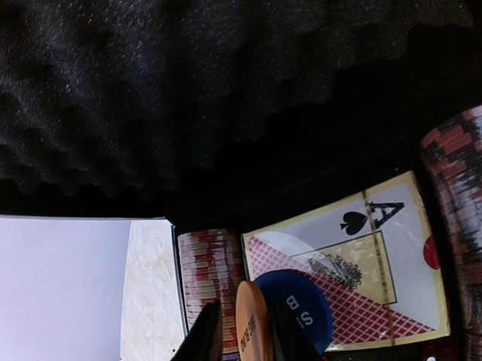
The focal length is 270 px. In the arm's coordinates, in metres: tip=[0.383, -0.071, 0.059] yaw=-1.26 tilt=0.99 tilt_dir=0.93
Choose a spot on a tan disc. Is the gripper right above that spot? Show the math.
Tan disc: pixel (252, 316)
Where the gripper would land: (247, 311)
Error right in the picture ≈ 0.004 m
Error up in the picture ≈ -0.001 m
Picture right, in the arm's axes = (cos(yaw), sin(yaw)) = (cos(-1.26), sin(-1.26)) = (0.306, -0.952)
Picture up, in the arm's axes = (-sin(yaw), cos(yaw)) = (0.952, 0.306)
Move = error right · picture right + error up · picture up = 0.004 · (0.306, -0.952) + (-0.001) · (0.952, 0.306) = (0.000, -0.004) m
Goal = tip + move = (0.383, -0.071) + (0.000, -0.004) = (0.383, -0.075) m
Distance to move = √(0.000² + (-0.004)²) = 0.004 m
Lined up (within 0.02 m)? 0.004 < 0.02, so yes
